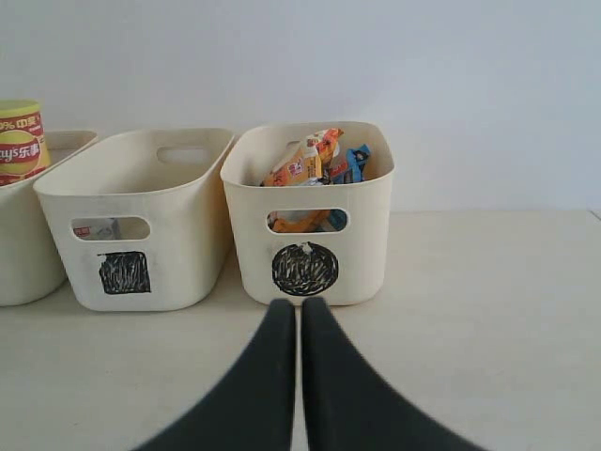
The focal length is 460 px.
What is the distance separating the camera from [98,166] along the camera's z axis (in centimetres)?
57.0

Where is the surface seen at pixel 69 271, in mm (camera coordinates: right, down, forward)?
(-236, 66, 480)

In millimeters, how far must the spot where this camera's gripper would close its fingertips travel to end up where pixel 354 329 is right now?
351

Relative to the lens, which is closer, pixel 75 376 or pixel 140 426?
pixel 140 426

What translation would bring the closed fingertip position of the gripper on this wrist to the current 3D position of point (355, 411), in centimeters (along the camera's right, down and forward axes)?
(0.9, -0.2, -5.2)

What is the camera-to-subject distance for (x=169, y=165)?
67.1 cm

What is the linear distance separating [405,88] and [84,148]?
41.2 centimetres

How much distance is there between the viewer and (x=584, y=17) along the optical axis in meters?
0.557

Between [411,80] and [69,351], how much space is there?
501 millimetres

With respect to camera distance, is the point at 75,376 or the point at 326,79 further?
the point at 326,79

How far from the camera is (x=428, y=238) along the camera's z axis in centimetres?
61.3

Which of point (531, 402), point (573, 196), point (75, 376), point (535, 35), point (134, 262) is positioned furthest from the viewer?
point (573, 196)

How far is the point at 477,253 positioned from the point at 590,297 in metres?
0.127

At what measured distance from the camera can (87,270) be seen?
474mm

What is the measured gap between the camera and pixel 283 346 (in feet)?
0.297

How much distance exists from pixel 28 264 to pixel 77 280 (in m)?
0.065

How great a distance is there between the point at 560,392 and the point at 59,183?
504 mm

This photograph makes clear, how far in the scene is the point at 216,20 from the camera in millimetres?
590

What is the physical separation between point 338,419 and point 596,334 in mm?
460

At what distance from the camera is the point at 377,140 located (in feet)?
1.908

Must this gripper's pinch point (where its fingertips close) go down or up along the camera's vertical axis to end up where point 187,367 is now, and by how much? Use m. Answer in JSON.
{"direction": "down", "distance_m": 0.113}

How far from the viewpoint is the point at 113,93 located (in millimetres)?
642

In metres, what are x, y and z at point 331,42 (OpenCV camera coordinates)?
(0.042, -0.209, 0.591)

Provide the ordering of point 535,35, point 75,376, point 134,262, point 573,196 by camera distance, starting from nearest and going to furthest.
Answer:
point 75,376 → point 134,262 → point 535,35 → point 573,196

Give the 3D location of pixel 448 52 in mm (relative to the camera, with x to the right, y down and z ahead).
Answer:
(188, -194, 586)

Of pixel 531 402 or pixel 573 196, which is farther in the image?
pixel 573 196

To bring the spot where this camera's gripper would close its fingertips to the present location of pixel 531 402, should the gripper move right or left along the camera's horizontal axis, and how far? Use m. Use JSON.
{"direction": "right", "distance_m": 0.183}
